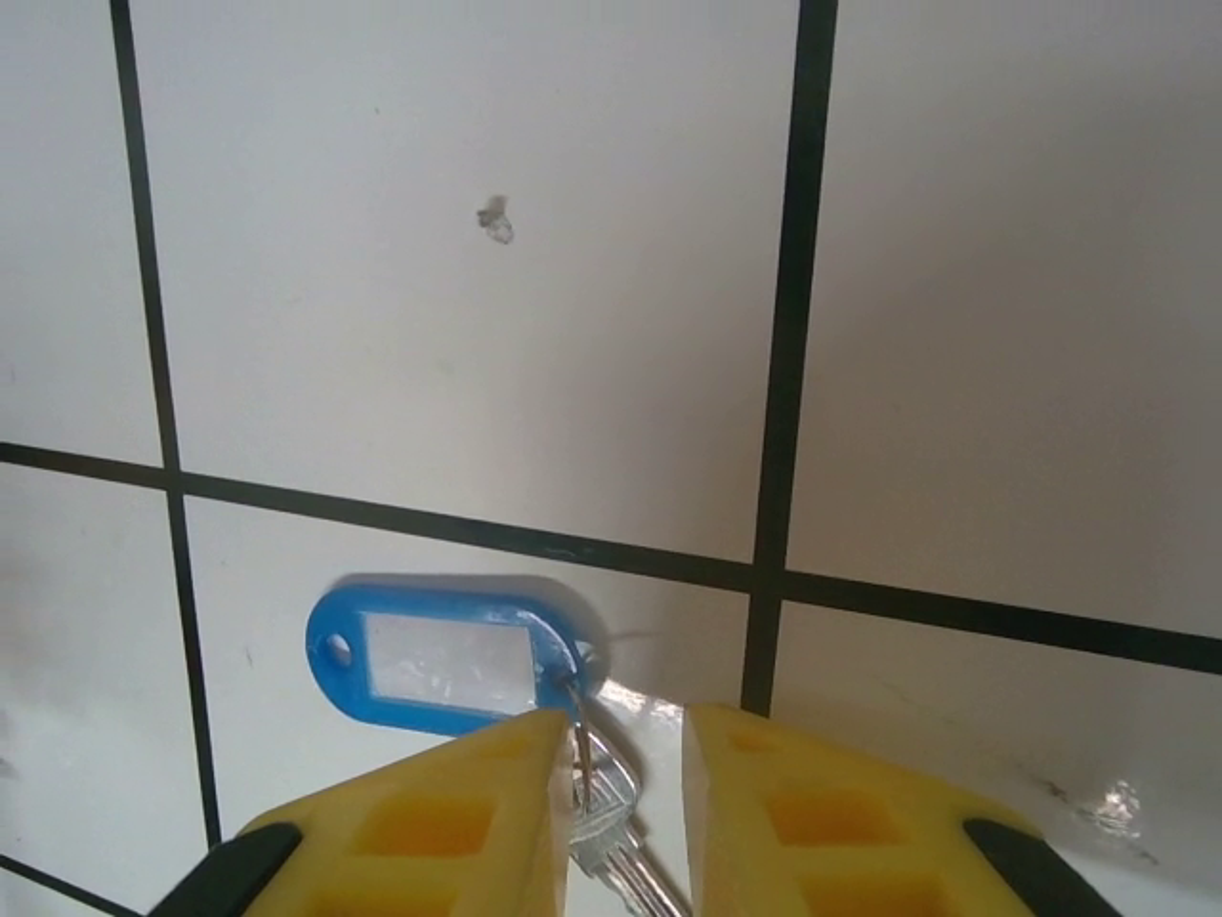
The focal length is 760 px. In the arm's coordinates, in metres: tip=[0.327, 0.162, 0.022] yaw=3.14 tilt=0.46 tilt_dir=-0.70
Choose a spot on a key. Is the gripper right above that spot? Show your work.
Key: pixel (604, 818)
Spot straight below the gripper: (655, 703)
Gap right in the picture ≈ -0.009 m
Gap up in the picture ≈ -0.021 m
Picture right, in the arm's axes = (cos(yaw), sin(yaw)) = (cos(3.14), sin(3.14)) = (-1.000, 0.002)
Picture up, in the arm's axes = (-sin(yaw), cos(yaw)) = (-0.002, -1.000)
Move = gap right · picture right + gap up · picture up = -0.009 · (-1.000, 0.002) + (-0.021) · (-0.002, -1.000) = (0.009, 0.021) m
Target = tip + move = (0.327, 0.162) + (0.009, 0.021) = (0.336, 0.183) m
Distance to move = √(0.009² + 0.021²) = 0.023 m
Lined up (within 0.02 m)? 0.023 ≥ 0.02, so no
